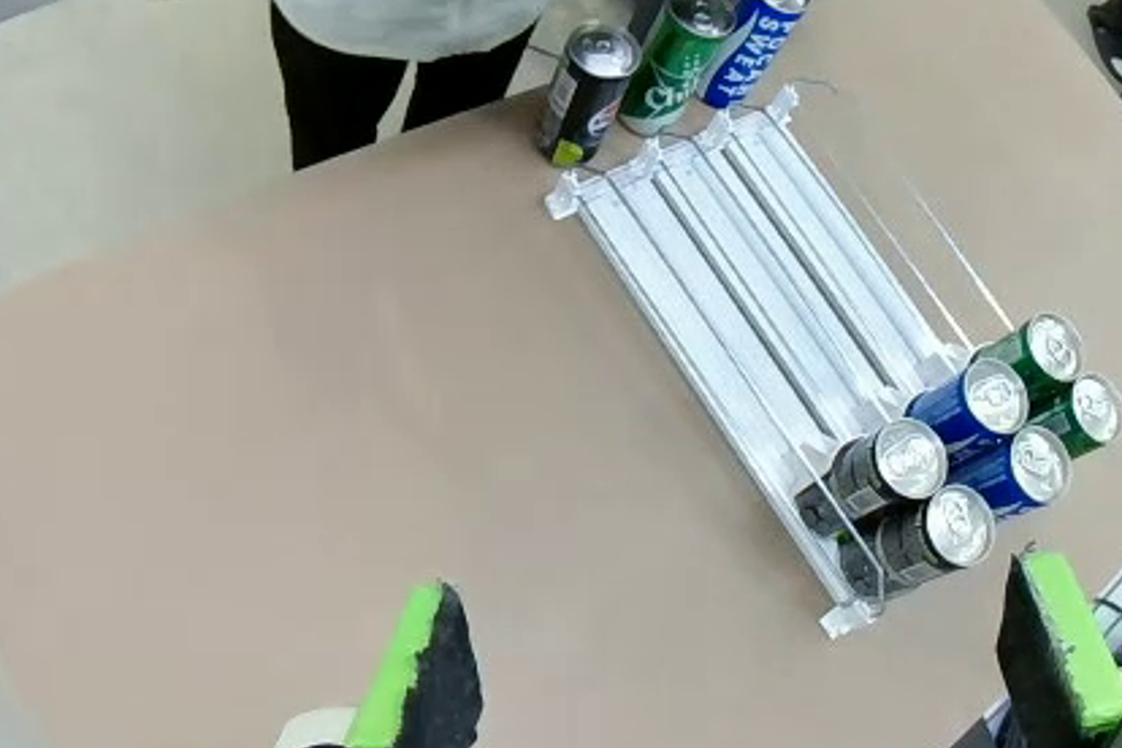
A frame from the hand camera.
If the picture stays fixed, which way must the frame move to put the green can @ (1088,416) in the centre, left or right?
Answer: Right.
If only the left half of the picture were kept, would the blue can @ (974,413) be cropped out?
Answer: Yes.
